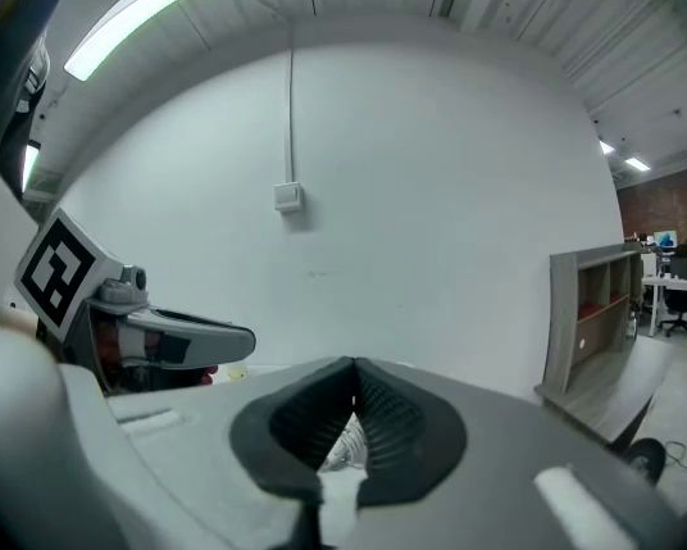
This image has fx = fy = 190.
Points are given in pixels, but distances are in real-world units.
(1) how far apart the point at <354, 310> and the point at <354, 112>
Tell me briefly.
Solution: 76.2 cm
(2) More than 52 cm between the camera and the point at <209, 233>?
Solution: Yes.
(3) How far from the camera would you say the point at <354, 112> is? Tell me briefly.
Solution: 61.4 cm or so.
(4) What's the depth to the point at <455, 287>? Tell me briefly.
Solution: Roughly 62.4 cm from the viewpoint.
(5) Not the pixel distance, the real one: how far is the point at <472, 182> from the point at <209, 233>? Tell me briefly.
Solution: That's roughly 104.7 cm.
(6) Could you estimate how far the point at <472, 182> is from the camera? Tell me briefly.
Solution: 59.8 cm from the camera.
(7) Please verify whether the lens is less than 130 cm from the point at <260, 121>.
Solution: Yes.
